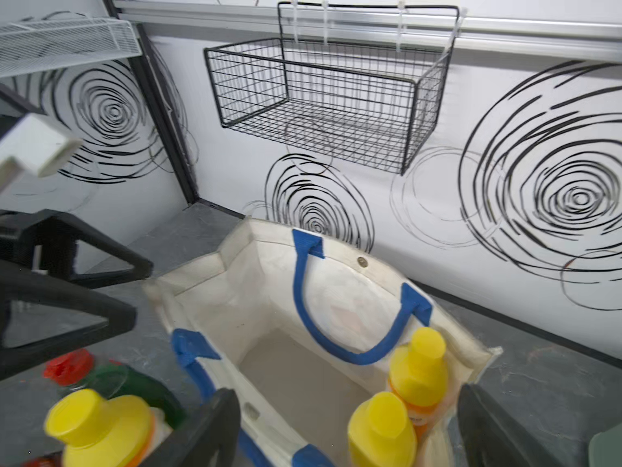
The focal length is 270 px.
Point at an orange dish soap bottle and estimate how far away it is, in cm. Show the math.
Pixel: (417, 365)
Opposite edges: (389, 382), (447, 382)
Size in pixels = 447 - 389 = 58 px
Actual size ~ 5.0 cm
Distance from the camera = focal length * actual size / size in pixels = 270 * 5.0 / 58 = 23.3 cm
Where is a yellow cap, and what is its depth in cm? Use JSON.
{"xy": [102, 430], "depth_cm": 19.6}
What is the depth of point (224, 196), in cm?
80.0
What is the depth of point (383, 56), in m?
0.385
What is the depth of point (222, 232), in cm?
69.9
